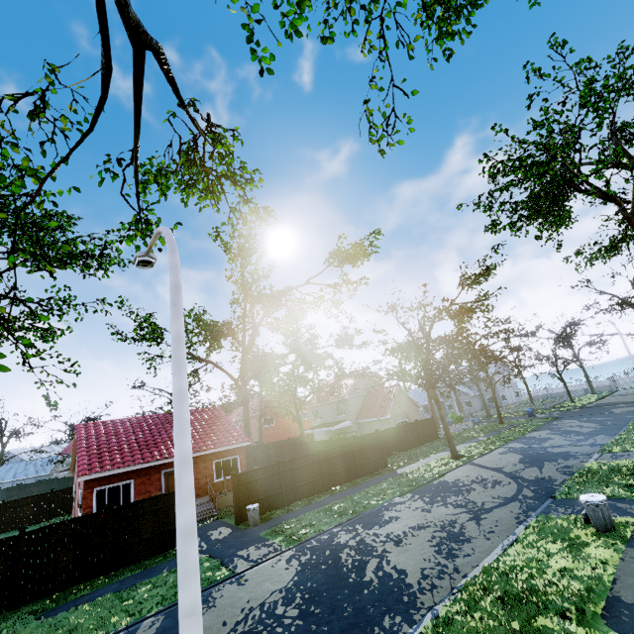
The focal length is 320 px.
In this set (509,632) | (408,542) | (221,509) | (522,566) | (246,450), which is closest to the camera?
(509,632)

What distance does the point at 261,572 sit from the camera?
1112 centimetres

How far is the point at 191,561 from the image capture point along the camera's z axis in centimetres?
373

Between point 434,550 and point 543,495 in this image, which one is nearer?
point 434,550

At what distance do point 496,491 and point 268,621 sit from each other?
1178 centimetres

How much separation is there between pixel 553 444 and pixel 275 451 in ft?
86.3

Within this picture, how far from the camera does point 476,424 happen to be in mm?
41844

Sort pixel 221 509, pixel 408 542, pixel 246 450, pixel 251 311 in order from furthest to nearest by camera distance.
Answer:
pixel 251 311 > pixel 246 450 > pixel 221 509 > pixel 408 542

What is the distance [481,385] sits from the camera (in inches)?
2469

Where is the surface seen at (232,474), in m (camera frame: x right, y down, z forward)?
(-4.58, 8.50, 17.16)

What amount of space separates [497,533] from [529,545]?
147 cm

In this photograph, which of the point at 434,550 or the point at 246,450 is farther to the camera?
the point at 246,450

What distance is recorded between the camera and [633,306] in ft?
135

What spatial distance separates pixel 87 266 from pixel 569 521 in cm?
2576

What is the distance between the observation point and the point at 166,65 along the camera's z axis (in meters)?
5.75

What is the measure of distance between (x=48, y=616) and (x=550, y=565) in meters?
15.6

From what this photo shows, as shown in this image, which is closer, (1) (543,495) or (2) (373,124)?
(2) (373,124)

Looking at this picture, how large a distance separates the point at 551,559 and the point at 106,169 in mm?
14717

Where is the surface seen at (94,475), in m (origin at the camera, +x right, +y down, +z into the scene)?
(-12.69, 9.08, 18.09)

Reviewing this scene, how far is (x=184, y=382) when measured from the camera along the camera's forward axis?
4.38 metres

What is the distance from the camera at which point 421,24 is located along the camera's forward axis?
38.2 ft

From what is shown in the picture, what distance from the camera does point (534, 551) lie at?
8992 millimetres

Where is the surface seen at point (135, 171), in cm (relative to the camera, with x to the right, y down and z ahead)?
(-398, -318, 694)
